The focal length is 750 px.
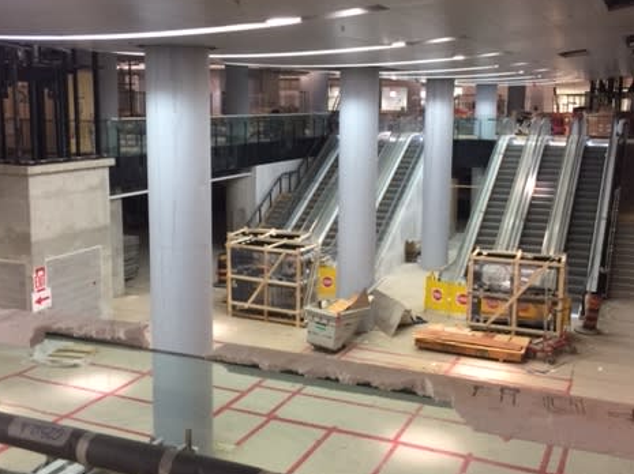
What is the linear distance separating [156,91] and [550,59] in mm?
10699

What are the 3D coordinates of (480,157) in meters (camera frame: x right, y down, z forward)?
(6.22, -3.03, 28.35)

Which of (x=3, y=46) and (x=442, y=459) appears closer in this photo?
(x=442, y=459)

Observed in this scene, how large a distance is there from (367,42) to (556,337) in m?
8.10

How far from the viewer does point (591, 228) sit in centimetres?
2072

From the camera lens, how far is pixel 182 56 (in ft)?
32.1

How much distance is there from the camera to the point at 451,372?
46.4ft

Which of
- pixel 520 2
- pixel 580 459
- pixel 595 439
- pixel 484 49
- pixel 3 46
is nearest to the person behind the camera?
pixel 595 439

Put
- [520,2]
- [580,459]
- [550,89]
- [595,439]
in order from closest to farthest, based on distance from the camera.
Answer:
[595,439], [520,2], [580,459], [550,89]

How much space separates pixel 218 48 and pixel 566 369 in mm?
8933

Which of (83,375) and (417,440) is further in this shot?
(83,375)

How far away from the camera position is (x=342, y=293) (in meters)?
17.7

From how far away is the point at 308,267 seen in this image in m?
17.8

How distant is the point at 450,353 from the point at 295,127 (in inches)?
561

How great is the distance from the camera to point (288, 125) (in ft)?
88.8

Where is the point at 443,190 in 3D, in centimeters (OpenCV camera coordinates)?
(399, -148, 2348)

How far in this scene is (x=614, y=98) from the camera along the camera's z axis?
45.2m

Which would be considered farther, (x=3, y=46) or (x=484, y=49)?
(x=3, y=46)

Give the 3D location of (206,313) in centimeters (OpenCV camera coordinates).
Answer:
(-153, 106, 1034)

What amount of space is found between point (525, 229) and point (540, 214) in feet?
2.75

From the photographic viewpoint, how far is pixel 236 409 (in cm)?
1160

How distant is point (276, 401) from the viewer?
12265 millimetres

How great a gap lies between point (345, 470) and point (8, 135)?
12.8m
